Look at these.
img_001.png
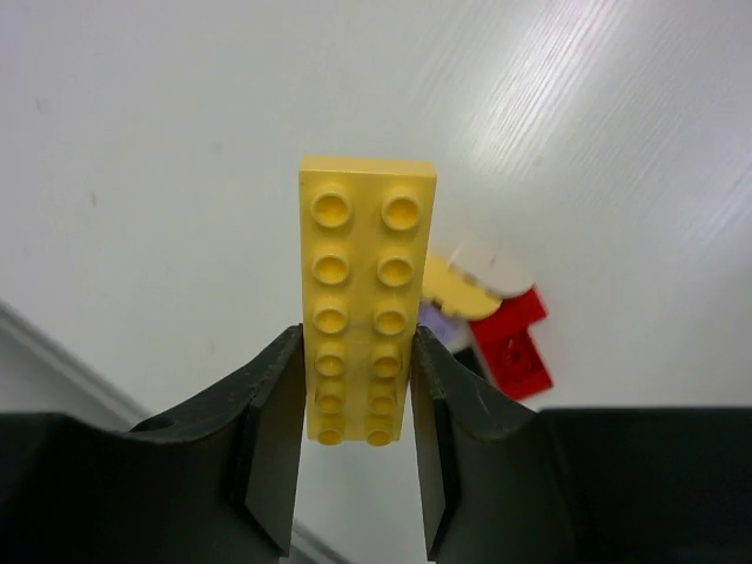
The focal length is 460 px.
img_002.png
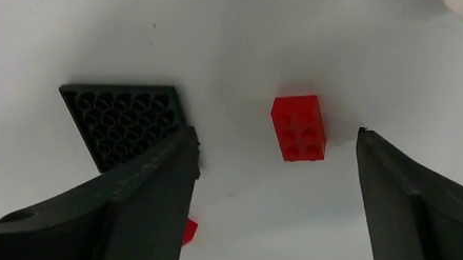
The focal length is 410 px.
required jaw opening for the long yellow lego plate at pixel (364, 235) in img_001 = 3.1 centimetres
